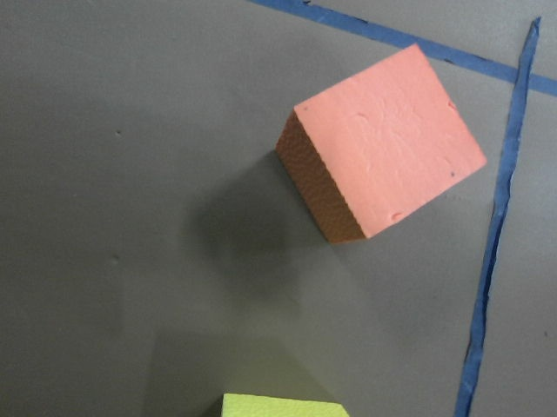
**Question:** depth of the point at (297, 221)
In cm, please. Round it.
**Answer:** Roughly 21 cm.

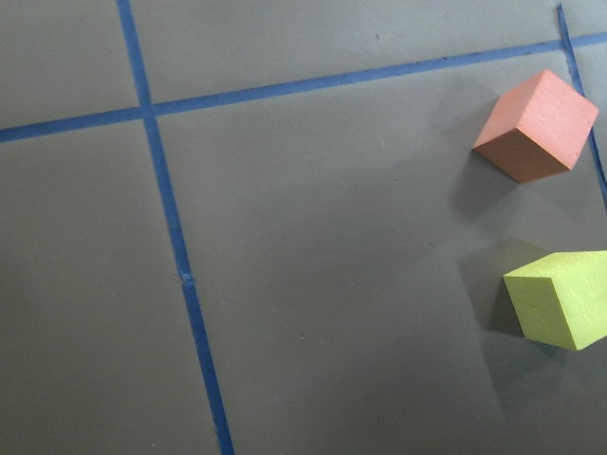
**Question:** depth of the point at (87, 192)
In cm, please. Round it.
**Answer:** Roughly 33 cm.

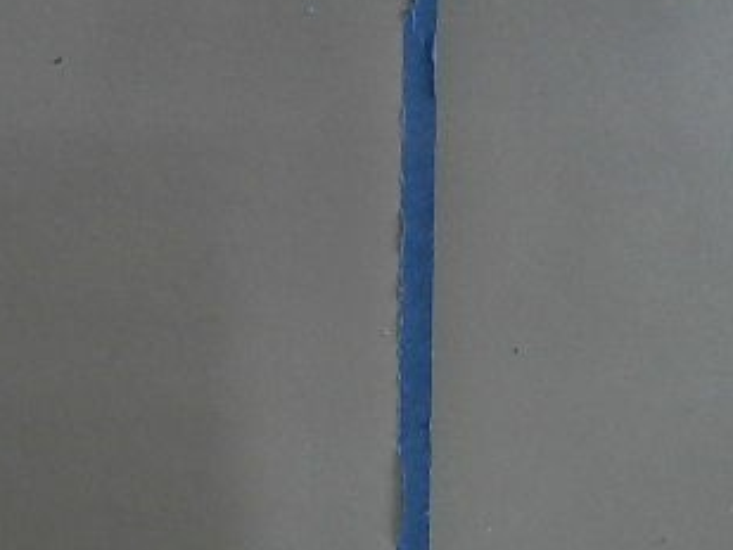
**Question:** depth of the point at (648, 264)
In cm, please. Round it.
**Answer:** Roughly 33 cm.

